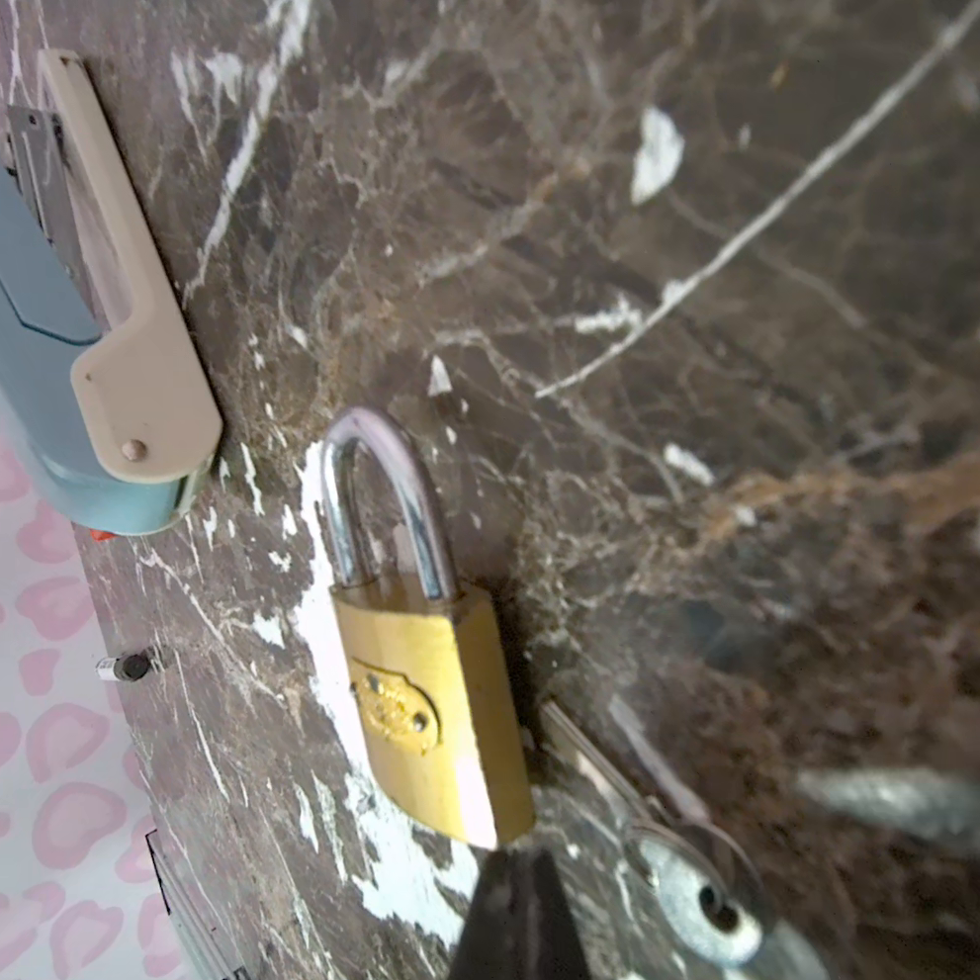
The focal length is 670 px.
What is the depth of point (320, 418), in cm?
15.4
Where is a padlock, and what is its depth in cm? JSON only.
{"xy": [432, 693], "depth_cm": 10.9}
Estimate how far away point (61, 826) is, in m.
0.594
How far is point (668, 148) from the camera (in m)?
0.073
